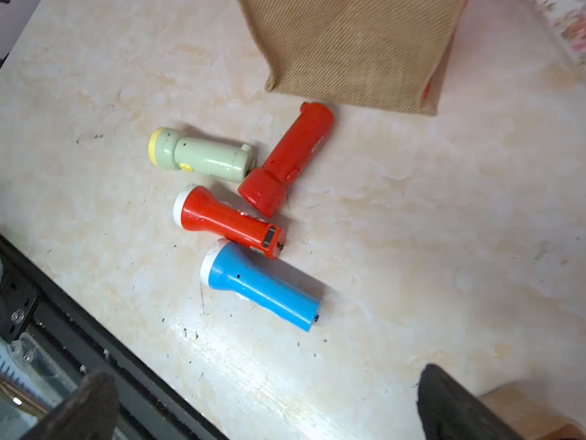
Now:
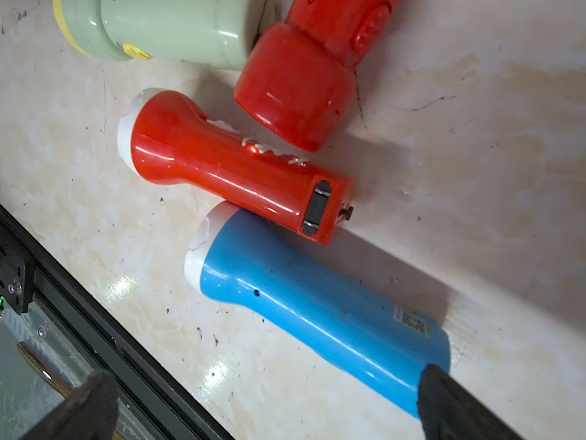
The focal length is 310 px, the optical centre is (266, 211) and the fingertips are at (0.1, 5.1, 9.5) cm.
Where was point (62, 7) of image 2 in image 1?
[156, 143]
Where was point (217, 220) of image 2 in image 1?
[221, 243]
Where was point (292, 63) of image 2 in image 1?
[263, 182]
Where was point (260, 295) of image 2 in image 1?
[240, 278]
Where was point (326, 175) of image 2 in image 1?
[273, 225]
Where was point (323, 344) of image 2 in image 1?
[267, 301]
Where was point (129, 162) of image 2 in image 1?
[177, 217]
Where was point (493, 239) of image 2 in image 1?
[338, 260]
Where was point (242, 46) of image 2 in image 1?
[242, 173]
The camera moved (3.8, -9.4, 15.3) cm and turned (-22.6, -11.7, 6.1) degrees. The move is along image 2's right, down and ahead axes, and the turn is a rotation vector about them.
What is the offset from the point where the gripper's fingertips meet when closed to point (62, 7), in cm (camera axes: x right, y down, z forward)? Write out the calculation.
Same point in image 1: (156, 143)
Lens distortion: small
With the camera's turn undone = (156, 143) rotated by (22.6, 11.7, -6.1) degrees = (197, 14)
Disparity in x = 197 - 62 = 135 px
Pixels from centre = 197 - 266 = -69 px
Depth = (focal length * move right - pixels from centre * move ahead) / disparity = (310 * 3.8 - (-69) * 15.3) / 135 = (1178 - (-1055.7)) / 135 = 2233.7 / 135 = 16.5 cm
Right of the camera ~ -10.8 cm
Down from the camera ~ -10.1 cm
From the fingertips = (right, down, depth) - fingertips = (-10.8, -10.1, 16.5) - (0.1, 5.1, 9.5) = (-10.9, -15.2, 7.0) cm
Would closing now pinch that exact spot? no
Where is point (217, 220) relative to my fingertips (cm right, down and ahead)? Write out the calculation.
Same point in image 1: (221, 243)
Lens distortion: small
With the camera's turn undone = (221, 243) rotated by (22.6, 11.7, -6.1) degrees = (282, 119)
Disparity in y = 119 - 220 = -101 px
Pixels from centre = 119 - 211 = -92 px
Depth = (focal length * move down - pixels from centre * move ahead) / disparity = (310 * (-9.4) - (-92) * 15.3) / (-101) = (-2914 - (-1407.6)) / (-101) = -1506.4 / (-101) = 14.9 cm
Right of the camera = (x - centre x) * depth / focal length = (217 - 266) * 14.9 / 310 = -2.4 cm
Down from the camera = (y - centre y) * depth / focal length = (220 - 211) * 14.9 / 310 = 0.4 cm
From the fingertips = (right, down, depth) - fingertips = (-2.4, 0.4, 14.9) - (0.1, 5.1, 9.5) = (-2.5, -4.7, 5.4) cm
Would closing now pinch that exact spot? no
